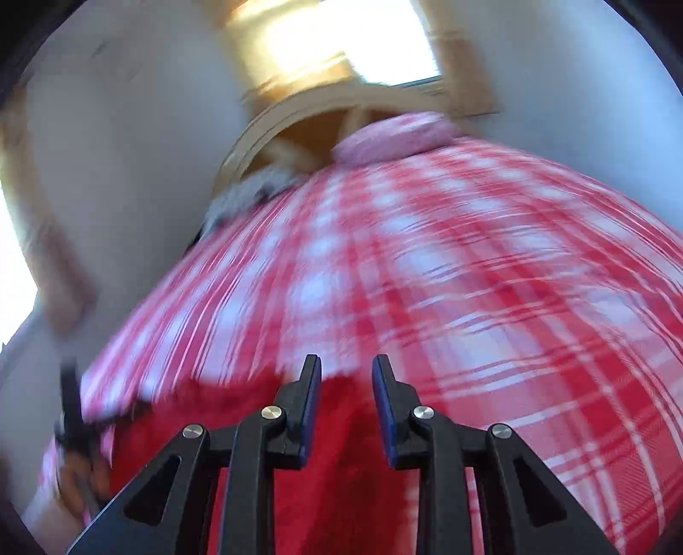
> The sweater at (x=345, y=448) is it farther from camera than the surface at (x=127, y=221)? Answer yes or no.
No
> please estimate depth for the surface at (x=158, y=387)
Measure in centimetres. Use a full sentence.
The range from the camera to the surface at (x=158, y=387) is 33.1cm.
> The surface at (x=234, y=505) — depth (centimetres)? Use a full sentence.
The surface at (x=234, y=505) sits 4.1cm from the camera.
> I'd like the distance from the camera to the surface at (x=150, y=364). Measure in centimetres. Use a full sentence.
The surface at (x=150, y=364) is at a depth of 39.9cm.
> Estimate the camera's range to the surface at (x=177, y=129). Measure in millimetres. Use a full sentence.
The distance from the camera to the surface at (x=177, y=129) is 1342mm.
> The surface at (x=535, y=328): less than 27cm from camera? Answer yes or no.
Yes
